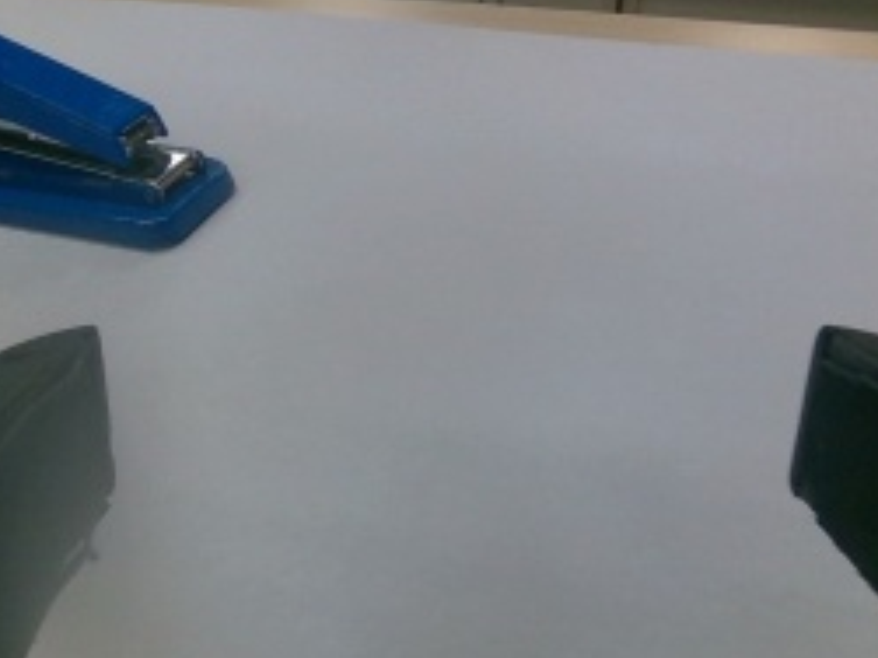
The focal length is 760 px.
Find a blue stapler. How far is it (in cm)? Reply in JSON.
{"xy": [40, 155], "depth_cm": 27.1}
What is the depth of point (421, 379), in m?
0.203
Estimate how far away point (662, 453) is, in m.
0.179
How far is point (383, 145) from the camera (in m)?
0.307
